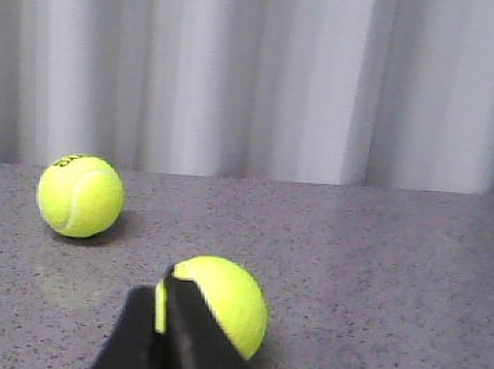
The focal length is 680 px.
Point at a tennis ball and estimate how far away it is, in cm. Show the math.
Location: (80, 190)
Edges: (38, 196), (123, 196)
Apparent span = 123 - 38 = 85 px
Real span ~ 6.7 cm
Depth = focal length * real span / apparent span = 680 * 6.7 / 85 = 53.6 cm
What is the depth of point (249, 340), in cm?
38.0
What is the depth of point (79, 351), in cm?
41.1
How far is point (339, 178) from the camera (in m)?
0.70
